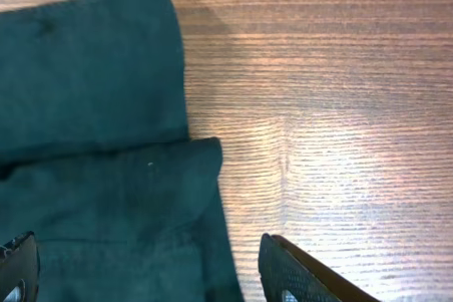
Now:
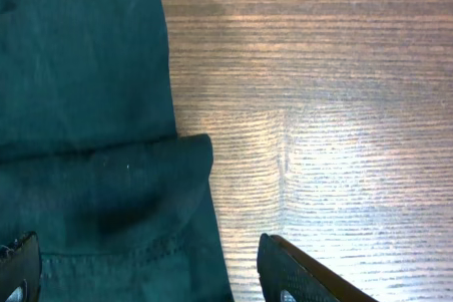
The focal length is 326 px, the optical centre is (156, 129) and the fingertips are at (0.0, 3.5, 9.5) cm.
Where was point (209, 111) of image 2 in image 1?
[218, 118]
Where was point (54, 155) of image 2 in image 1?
[86, 154]
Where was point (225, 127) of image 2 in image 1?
[232, 132]
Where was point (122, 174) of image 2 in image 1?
[144, 171]
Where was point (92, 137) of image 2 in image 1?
[118, 140]
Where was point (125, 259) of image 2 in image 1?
[146, 248]
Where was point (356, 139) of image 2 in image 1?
[349, 143]
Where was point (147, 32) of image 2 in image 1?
[166, 50]
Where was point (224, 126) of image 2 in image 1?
[231, 131]
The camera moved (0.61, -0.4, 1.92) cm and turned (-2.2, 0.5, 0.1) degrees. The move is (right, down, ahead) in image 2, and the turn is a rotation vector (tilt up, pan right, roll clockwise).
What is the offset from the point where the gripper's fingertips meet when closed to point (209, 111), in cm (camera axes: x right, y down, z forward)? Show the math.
Same point in image 1: (218, 118)
Lens distortion: small
Without the rotation = (218, 118) rotated by (2.2, -0.5, -0.1) degrees = (215, 105)
Shift in x = 215 - 209 = 6 px, too small to triangulate
Depth ≈ 15.3 cm
Right of the camera = (x - centre x) · depth / focal length = (209 - 156) · 15.3 / 326 = 2.5 cm
Down from the camera = (y - centre y) · depth / focal length = (111 - 129) · 15.3 / 326 = -0.8 cm
From the fingertips = (right, down, depth) - fingertips = (2.5, -0.8, 15.3) - (0.0, 3.5, 9.5) = (2.5, -4.3, 5.8) cm
Would closing now pinch that exact spot? no
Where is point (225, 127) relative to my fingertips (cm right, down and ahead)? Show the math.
Same point in image 1: (232, 132)
Lens distortion: small
Without the rotation = (232, 132) rotated by (2.2, -0.5, -0.1) degrees = (229, 119)
Shift in y = 119 - 127 = -8 px, too small to triangulate
Depth ≈ 15.4 cm
Right of the camera = (x - centre x) · depth / focal length = (225 - 156) · 15.4 / 326 = 3.3 cm
Down from the camera = (y - centre y) · depth / focal length = (127 - 129) · 15.4 / 326 = -0.1 cm
From the fingertips = (right, down, depth) - fingertips = (3.3, -0.1, 15.4) - (0.0, 3.5, 9.5) = (3.3, -3.6, 5.9) cm
Would closing now pinch that exact spot? no
